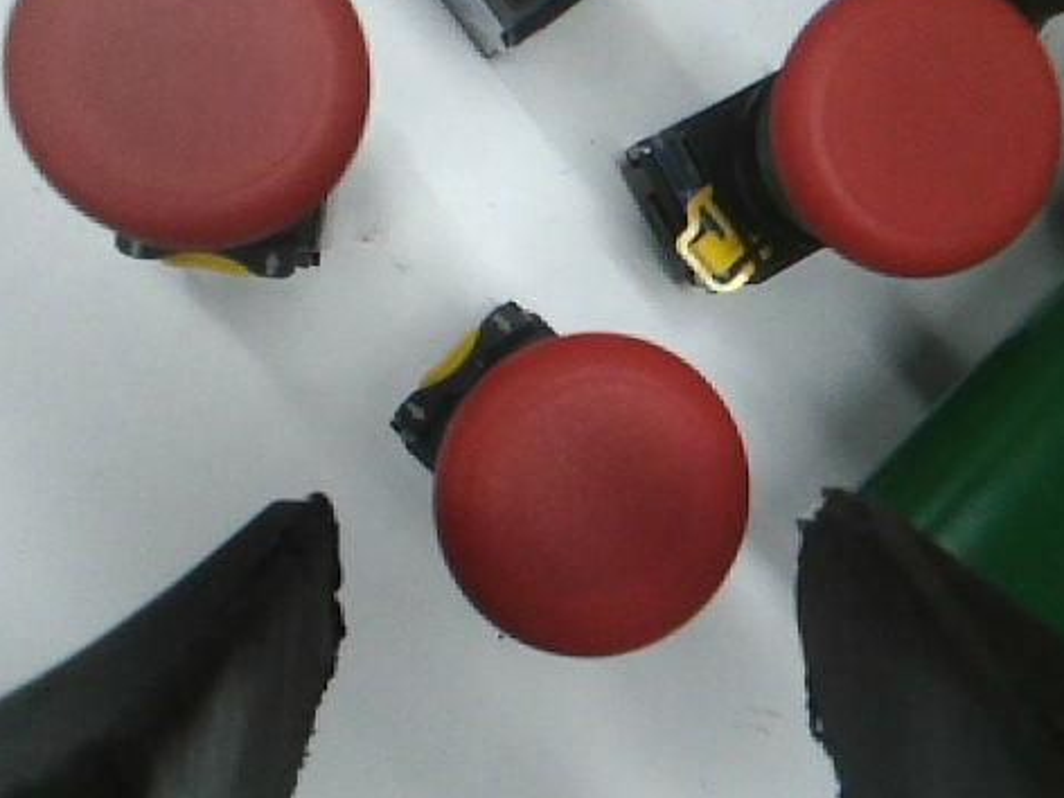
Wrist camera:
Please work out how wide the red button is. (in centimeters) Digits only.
3.7
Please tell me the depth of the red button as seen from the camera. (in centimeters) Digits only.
12.9
